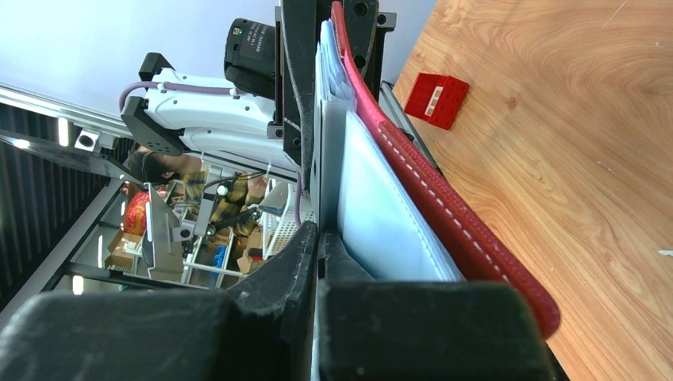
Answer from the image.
How far does the camera sit from the spot at (421, 184) in centimetres?
Answer: 8.2
Is the spot at (595, 284) more in the foreground than the spot at (388, 133)?
Answer: no
Is the distance from the camera to the spot at (473, 198) smaller than the distance from the camera to the spot at (317, 263)?
Answer: no
Camera-to-spot at (555, 153) range in centimetres?
Answer: 28.7
what is distance of the spot at (348, 186) to the camera
[centimetres]
Answer: 10.8
